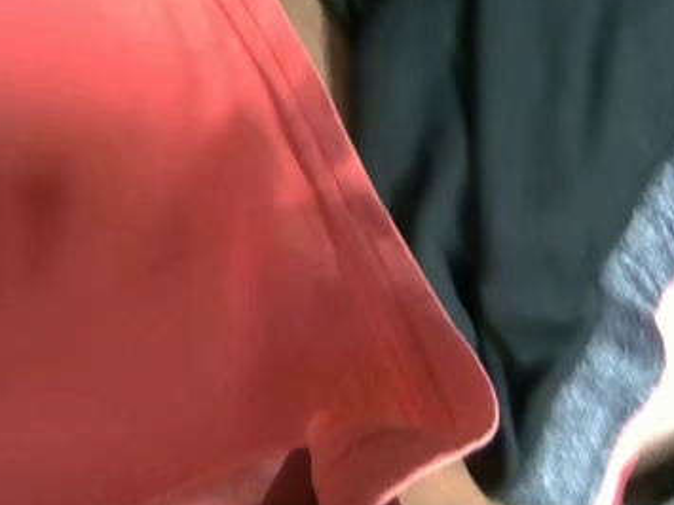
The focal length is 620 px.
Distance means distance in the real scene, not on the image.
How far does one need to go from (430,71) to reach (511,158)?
0.04 meters

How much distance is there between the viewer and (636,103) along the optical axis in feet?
0.64

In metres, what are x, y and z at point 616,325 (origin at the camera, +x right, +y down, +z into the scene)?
(0.098, 0.026, 0.216)

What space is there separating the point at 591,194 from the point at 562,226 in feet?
0.05

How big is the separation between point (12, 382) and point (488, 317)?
0.15 meters

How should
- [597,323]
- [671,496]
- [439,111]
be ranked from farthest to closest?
[671,496] > [597,323] > [439,111]

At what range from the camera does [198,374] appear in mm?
189

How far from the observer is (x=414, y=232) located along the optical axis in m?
0.20

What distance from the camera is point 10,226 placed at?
0.17 m

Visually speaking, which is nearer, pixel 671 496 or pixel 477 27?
pixel 477 27

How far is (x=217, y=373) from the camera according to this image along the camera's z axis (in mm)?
189

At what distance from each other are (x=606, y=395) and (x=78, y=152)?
0.19 meters

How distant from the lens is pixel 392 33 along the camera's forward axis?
176 millimetres

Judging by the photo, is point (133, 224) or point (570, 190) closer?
point (133, 224)

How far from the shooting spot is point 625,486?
0.886 feet

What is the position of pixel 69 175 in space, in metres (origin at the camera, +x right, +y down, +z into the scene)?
(-0.075, -0.022, 0.172)

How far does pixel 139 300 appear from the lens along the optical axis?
0.18m

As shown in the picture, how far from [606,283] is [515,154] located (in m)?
0.07

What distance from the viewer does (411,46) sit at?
0.582 feet

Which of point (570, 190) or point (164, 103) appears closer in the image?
point (164, 103)

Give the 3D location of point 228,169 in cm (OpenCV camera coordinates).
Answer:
(-3.1, -2.4, 17.7)

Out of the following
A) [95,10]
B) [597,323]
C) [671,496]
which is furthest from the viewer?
[671,496]

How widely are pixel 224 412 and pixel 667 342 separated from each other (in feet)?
0.57
